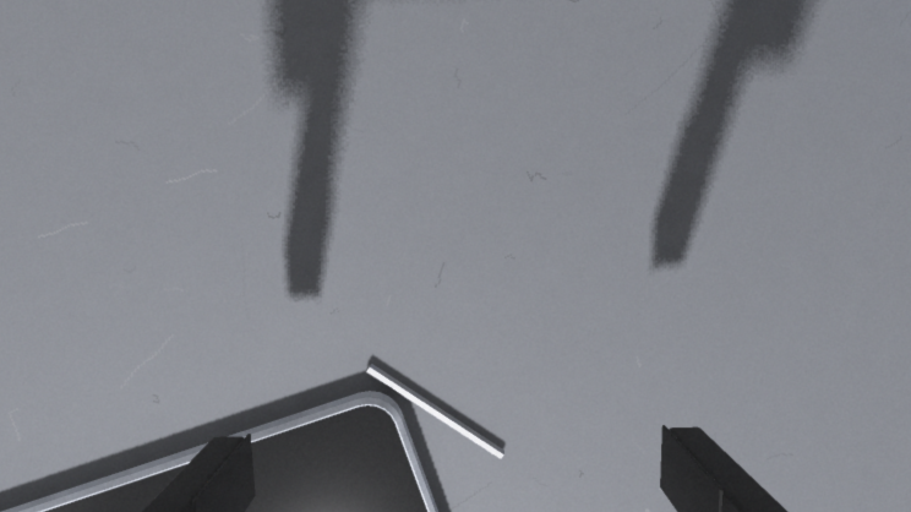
> Which way should you move, and how far in each direction, so you point directly at point (714, 372), in mm?
right by 86 and up by 6
> how far do the fingers have to go forward to get to the driver bit
I need it in mm. Just the number.
38
> How far is point (230, 237) in front of your fingers, counting only the gripper's forward direction, in mm? Just the number.
36
> side-to-side offset of the driver bit from fingertips
I need it in mm.
left by 7
> Is point (230, 237) rightward of where the gripper currently is? (Y/N)
N
